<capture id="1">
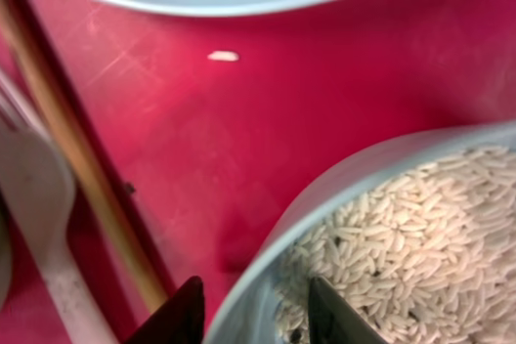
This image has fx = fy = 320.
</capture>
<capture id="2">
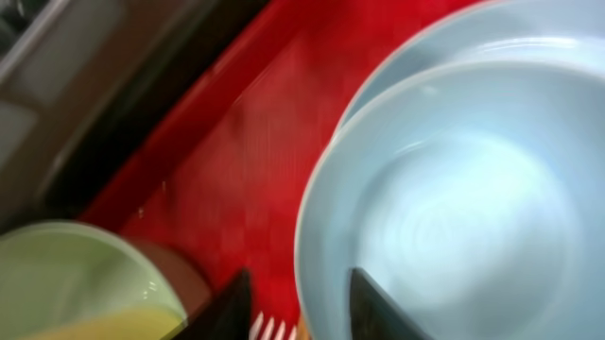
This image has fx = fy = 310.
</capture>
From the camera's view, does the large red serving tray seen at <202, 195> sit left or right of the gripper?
left

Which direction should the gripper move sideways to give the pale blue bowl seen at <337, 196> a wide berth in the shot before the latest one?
left

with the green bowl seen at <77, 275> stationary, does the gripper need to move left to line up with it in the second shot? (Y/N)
Y

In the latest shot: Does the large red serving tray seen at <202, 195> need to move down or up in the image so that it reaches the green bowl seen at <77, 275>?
down

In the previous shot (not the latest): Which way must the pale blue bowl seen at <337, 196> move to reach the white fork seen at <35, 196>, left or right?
left

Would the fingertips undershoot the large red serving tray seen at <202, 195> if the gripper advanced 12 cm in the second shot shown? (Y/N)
N

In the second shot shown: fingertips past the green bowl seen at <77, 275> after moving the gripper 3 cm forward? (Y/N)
N

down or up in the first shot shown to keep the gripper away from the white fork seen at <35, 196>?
down

